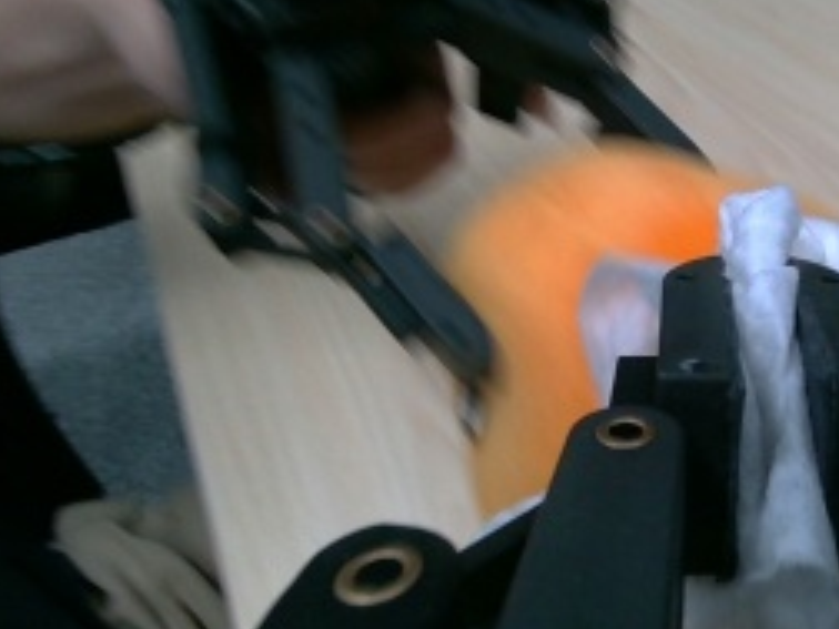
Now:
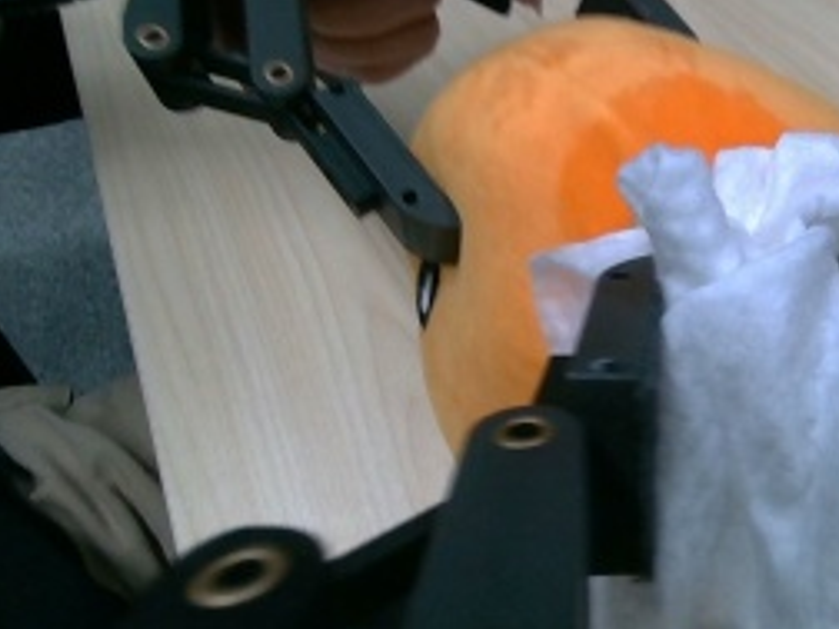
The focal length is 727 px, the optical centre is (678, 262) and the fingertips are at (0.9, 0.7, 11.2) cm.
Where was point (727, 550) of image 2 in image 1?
out of view
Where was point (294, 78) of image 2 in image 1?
[336, 223]
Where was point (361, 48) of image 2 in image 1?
[390, 173]
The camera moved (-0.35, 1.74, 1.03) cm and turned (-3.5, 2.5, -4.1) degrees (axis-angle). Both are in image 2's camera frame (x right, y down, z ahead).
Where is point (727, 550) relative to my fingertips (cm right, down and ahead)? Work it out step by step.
In image 1: out of view, so can't triangulate
Depth ≈ 7.7 cm
Right of the camera = (x - centre x) * depth / focal length = (727 - 678) * 7.7 / 727 = 0.5 cm
Down from the camera = (y - centre y) * depth / focal length = (550 - 262) * 7.7 / 727 = 3.1 cm
From the fingertips = (right, down, depth) - fingertips = (0.5, 3.1, 7.7) - (0.9, 0.7, 11.2) = (-0.4, 2.4, -3.5) cm
Would closing now pinch that exact spot? maybe
